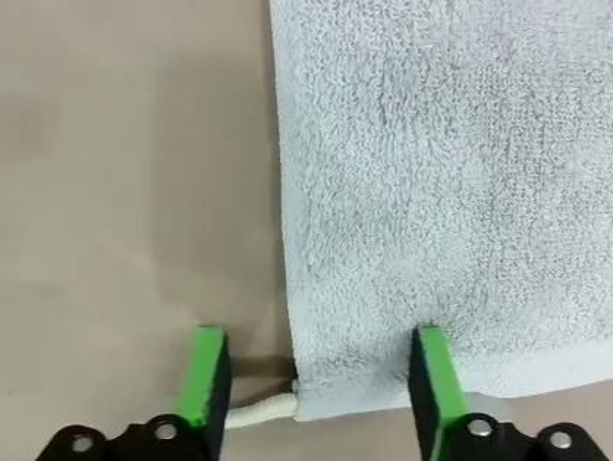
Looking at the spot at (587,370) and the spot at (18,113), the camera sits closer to the spot at (18,113).
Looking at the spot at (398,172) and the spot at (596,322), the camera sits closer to the spot at (398,172).
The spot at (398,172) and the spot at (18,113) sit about 10.0 centimetres from each other.
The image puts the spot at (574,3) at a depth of 11.7 centimetres.
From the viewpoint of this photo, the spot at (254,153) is 13.0 centimetres away.
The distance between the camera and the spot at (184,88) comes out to 12.3 centimetres.
